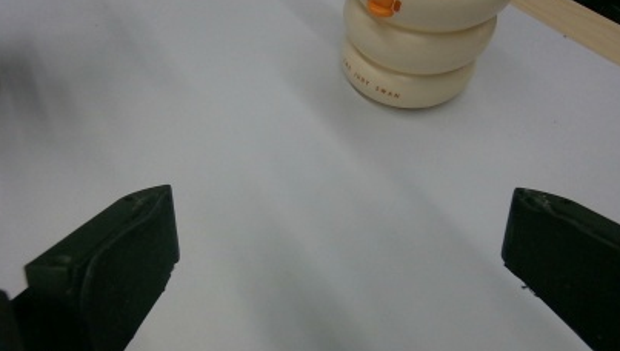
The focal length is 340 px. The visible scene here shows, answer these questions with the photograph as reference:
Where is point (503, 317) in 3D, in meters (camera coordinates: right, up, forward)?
(0.104, -0.076, 0.177)

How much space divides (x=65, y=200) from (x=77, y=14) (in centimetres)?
21.6

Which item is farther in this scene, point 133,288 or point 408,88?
point 408,88

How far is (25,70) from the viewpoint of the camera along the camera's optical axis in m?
0.284

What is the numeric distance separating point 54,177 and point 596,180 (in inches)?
14.38

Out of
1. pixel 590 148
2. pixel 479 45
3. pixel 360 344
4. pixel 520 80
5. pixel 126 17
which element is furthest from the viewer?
pixel 126 17

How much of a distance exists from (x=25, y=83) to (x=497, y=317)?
38.2 cm

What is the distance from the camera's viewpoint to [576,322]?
0.234 feet

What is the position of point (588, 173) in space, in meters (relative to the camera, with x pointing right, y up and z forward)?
(0.188, 0.002, 0.223)

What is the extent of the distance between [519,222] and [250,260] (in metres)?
0.148

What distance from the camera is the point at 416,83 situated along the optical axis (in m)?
0.227

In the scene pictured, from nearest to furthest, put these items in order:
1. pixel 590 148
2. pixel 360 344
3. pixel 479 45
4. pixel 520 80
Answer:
pixel 360 344, pixel 479 45, pixel 590 148, pixel 520 80

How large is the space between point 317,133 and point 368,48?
67 millimetres

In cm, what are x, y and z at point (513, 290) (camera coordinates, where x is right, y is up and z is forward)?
(11.3, -6.4, 18.5)

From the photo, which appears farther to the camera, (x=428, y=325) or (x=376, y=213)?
(x=376, y=213)

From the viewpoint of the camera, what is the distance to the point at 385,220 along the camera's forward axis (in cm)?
20.8

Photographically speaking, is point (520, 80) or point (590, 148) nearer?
point (590, 148)

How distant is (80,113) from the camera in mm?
258

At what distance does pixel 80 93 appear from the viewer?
0.269 meters

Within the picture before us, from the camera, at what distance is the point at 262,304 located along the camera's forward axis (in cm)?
18.3

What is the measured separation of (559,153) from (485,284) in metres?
0.117

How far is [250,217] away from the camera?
210 mm

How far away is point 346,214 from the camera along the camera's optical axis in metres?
0.210
